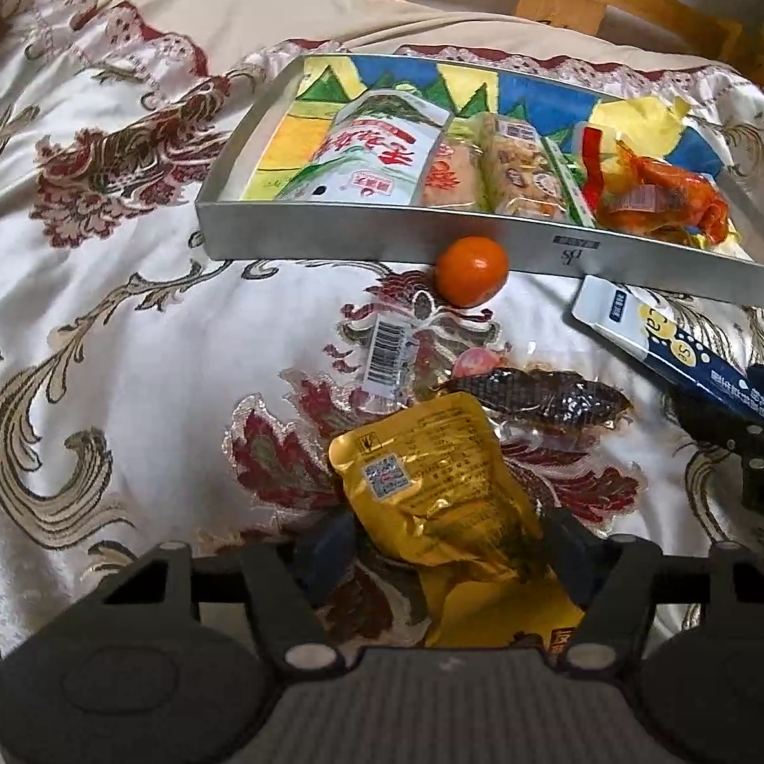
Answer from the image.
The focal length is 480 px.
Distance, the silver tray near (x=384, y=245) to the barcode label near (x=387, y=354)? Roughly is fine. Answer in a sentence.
That's roughly 0.06 m.
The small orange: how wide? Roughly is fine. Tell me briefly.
Around 0.04 m, I'd say.
